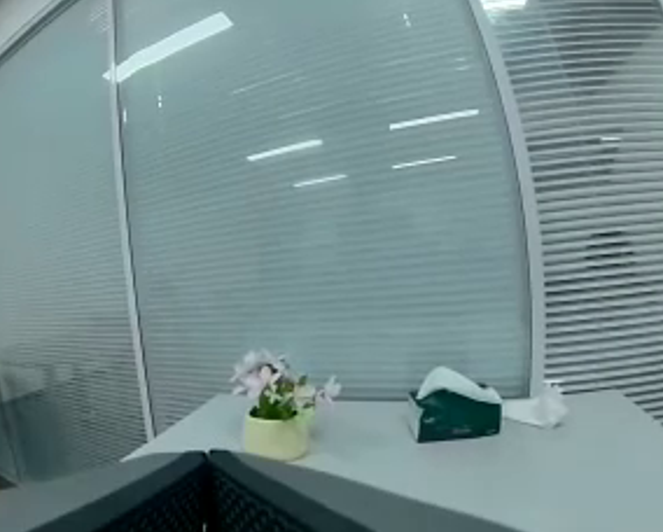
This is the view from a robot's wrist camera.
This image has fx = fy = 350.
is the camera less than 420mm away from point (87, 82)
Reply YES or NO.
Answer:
NO
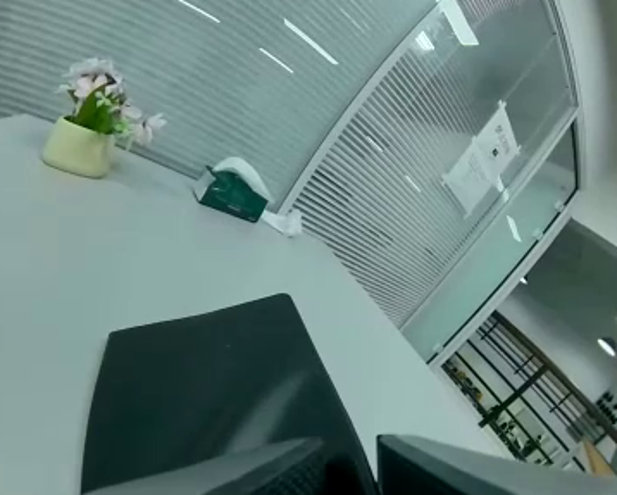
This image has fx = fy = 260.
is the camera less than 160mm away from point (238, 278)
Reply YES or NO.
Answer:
NO
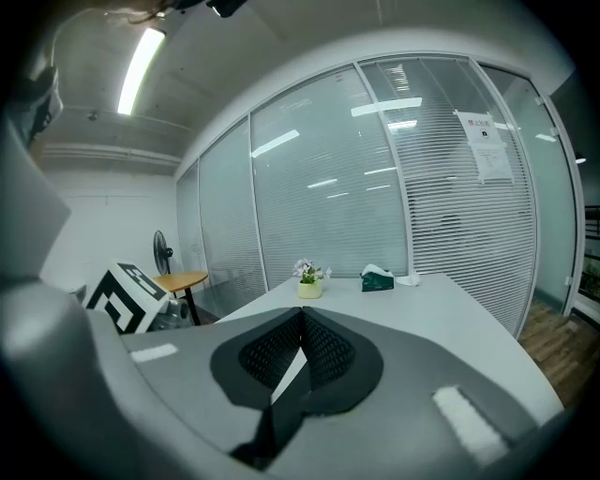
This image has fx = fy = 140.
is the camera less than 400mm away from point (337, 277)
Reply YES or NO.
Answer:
NO
